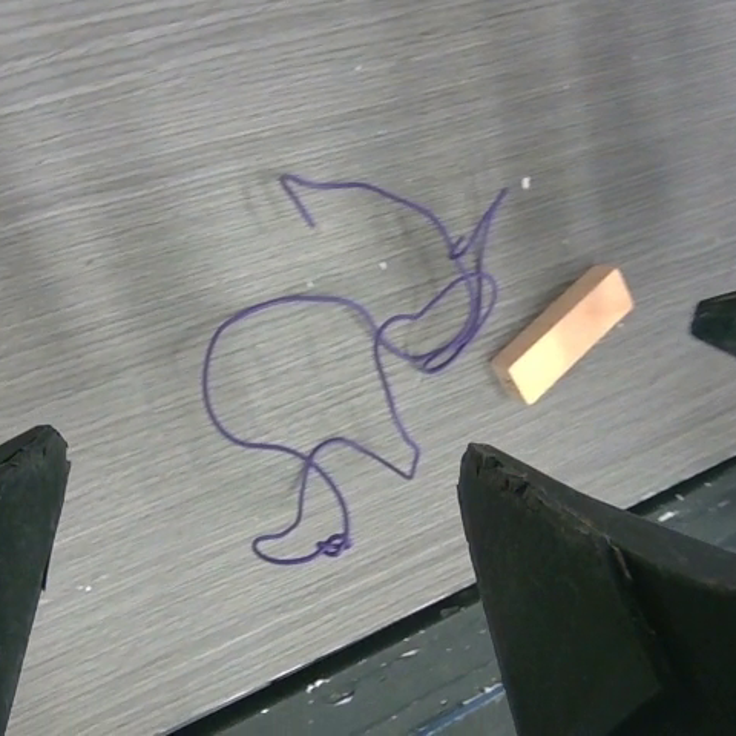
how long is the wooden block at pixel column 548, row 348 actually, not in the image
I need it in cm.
7.8 centimetres, roughly.
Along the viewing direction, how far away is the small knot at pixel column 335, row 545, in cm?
30.3 centimetres from the camera.
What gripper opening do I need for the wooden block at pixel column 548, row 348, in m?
0.028 metres or so.
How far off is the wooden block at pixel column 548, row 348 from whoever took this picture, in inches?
Its depth is about 12.1 inches.
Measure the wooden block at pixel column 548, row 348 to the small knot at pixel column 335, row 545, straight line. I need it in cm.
Roughly 13.4 centimetres in a straight line.
